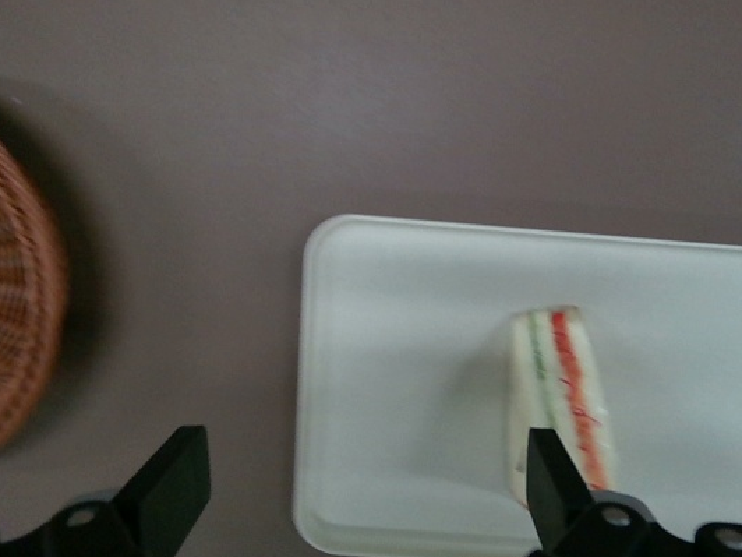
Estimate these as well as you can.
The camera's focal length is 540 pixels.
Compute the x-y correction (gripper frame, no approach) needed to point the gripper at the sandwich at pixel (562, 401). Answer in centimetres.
right: 11 cm; down: 7 cm

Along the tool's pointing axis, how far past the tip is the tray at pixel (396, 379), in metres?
0.23 m

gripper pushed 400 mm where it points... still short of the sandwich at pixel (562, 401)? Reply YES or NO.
NO

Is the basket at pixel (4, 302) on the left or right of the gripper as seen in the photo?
left

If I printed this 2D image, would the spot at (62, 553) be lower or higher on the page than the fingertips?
lower

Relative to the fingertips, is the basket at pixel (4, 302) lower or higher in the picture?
higher

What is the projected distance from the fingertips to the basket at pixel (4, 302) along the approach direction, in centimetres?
22 cm

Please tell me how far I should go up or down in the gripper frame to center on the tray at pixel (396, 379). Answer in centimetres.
down: 8 cm

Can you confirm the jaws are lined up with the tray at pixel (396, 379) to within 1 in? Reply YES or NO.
NO

